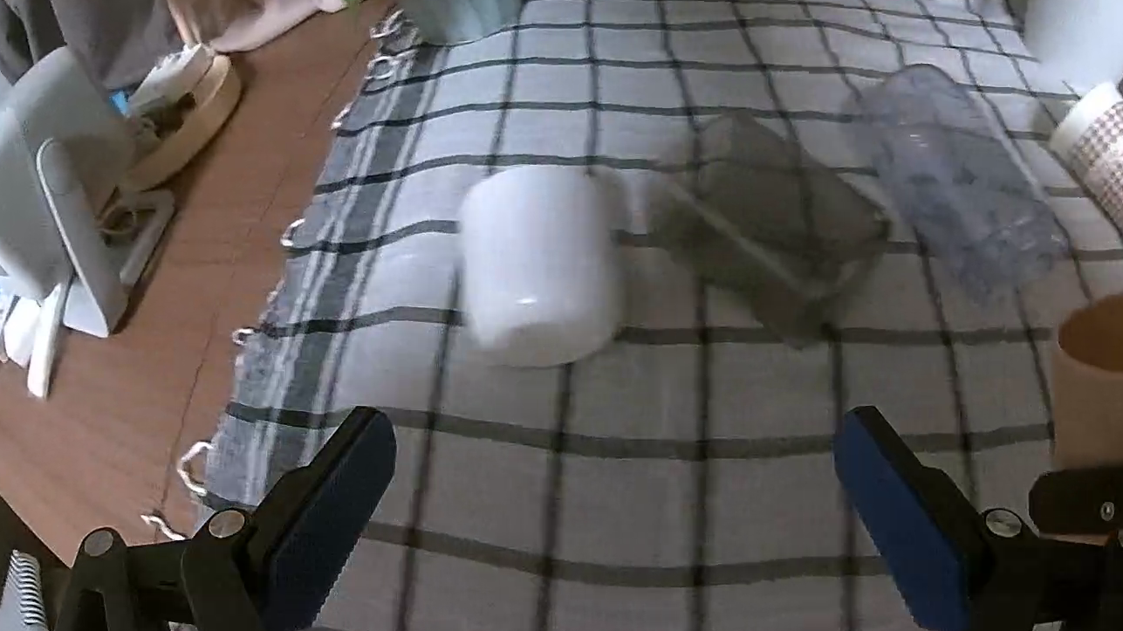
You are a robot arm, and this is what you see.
[request] Can you tell me if the white mug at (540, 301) is too wide for a gripper that opens to 8.3 centimeters?
[1] Yes
[2] No
[reply] 2
[request] With respect to the image's vertical axis, is the cloth at (612, 577) displaced down or up from the white mug?
[1] down
[2] up
[reply] 1
